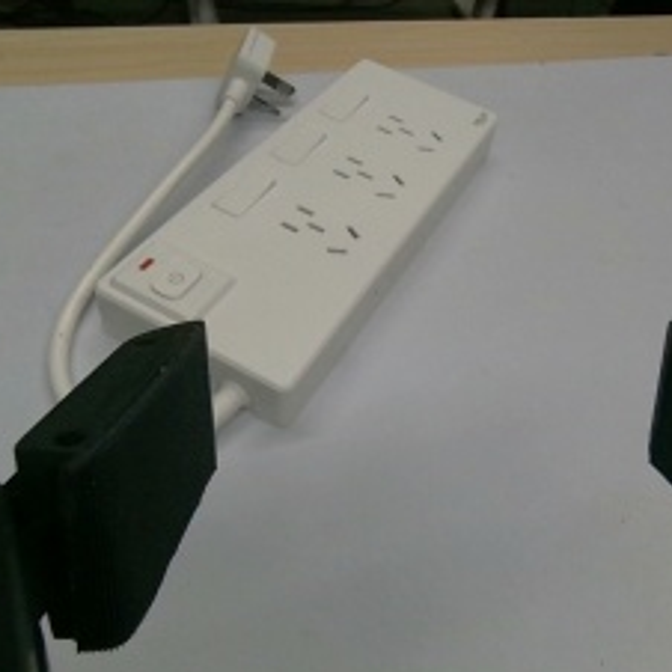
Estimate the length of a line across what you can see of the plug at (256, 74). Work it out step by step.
Real size ~ 3.5 cm
Edge pixels: (231, 62), (292, 93)
Apparent size = sqrt((292 - 231)**2 + (93 - 62)**2) = 68 px
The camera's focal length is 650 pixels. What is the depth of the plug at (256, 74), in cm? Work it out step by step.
Distance = focal length * real size / apparent size = 650 * 3.5 / 68 = 33.5 cm
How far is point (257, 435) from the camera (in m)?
0.238
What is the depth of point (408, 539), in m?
0.223
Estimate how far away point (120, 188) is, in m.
0.304
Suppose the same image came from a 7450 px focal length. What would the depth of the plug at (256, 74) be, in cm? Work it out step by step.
Distance = focal length * real size / apparent size = 7450 * 3.5 / 68 = 383.5 cm
